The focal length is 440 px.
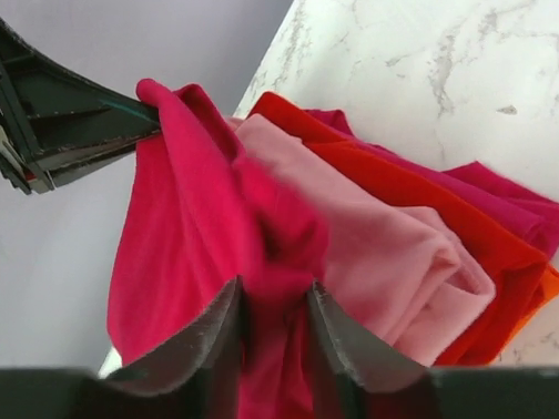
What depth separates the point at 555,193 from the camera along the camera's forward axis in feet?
0.790

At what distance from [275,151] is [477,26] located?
16.8cm

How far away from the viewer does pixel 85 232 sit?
1.714ft

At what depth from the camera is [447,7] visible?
33.2cm

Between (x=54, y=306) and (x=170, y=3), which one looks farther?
(x=54, y=306)

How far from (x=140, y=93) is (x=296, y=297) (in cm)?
19.8

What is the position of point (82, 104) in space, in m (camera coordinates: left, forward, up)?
(0.118, 0.261, 0.062)

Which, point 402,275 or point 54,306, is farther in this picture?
point 54,306

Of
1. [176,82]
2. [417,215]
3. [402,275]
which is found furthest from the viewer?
[176,82]

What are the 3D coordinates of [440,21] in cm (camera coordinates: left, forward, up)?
(-12.2, 33.2, 14.2)

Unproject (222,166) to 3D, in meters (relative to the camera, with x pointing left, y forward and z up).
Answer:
(0.024, 0.187, 0.018)

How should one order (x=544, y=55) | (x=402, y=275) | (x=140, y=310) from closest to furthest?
(x=402, y=275)
(x=140, y=310)
(x=544, y=55)

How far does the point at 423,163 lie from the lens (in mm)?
306

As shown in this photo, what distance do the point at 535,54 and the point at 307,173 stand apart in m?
0.161

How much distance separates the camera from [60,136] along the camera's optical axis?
0.822 ft

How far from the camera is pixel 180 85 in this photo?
1.670ft

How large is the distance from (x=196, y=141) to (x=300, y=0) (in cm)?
33.1

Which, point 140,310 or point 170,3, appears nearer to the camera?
point 140,310

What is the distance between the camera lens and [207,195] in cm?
18.2

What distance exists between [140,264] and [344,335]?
18.9 cm

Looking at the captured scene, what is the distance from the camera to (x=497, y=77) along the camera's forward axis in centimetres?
28.6

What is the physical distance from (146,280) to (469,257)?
0.173 meters

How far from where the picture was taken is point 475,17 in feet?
1.022
